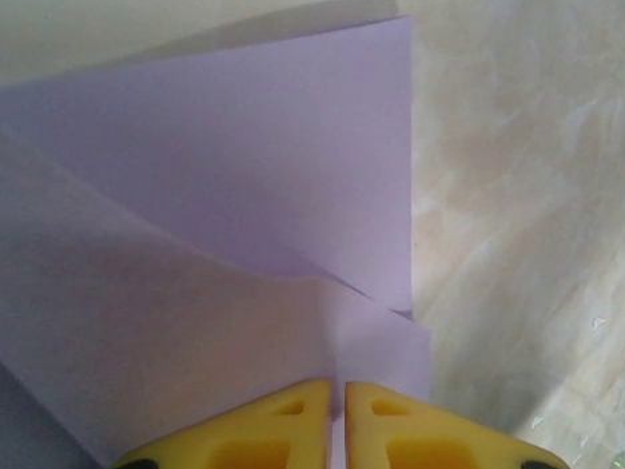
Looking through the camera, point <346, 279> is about 9.2 cm away.
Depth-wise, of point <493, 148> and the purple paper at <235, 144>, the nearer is the purple paper at <235, 144>.
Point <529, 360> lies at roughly 16.7 cm from the camera.
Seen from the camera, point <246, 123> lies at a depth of 7.0 cm.
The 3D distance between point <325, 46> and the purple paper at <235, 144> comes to 2.0 cm.
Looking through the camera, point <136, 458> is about 6.7 cm away.
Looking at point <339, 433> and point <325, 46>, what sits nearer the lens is point <325, 46>.
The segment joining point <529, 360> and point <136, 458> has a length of 13.6 cm.
